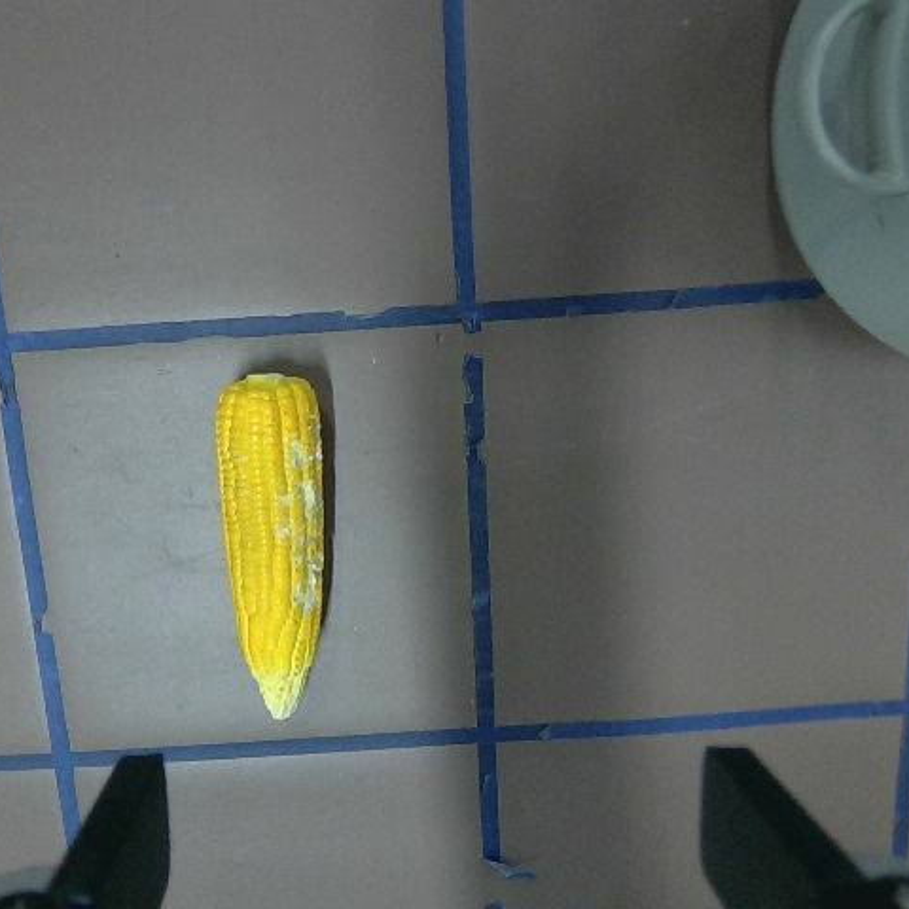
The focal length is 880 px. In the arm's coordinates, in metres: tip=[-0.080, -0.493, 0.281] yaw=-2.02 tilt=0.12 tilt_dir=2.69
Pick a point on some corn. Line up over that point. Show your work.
Corn: pixel (267, 421)
Spot straight below the gripper: (382, 436)
Error right in the image: about -0.055 m
Error up in the image: about 0.018 m
Image right, in the arm's axes = (cos(yaw), sin(yaw)) = (cos(-2.02), sin(-2.02)) = (-0.434, -0.901)
Image up, in the arm's axes = (-sin(yaw), cos(yaw)) = (0.901, -0.434)
Move = error right * image right + error up * image up = -0.055 * (-0.434, -0.901) + 0.018 * (0.901, -0.434) = (0.040, 0.042) m
New position = tip + move = (-0.080, -0.493) + (0.040, 0.042) = (-0.040, -0.451) m
Distance to move = sqrt(0.040^2 + 0.042^2) = 0.058 m
Lined up before moving (within 0.02 m)? 0.058 >= 0.02, so no
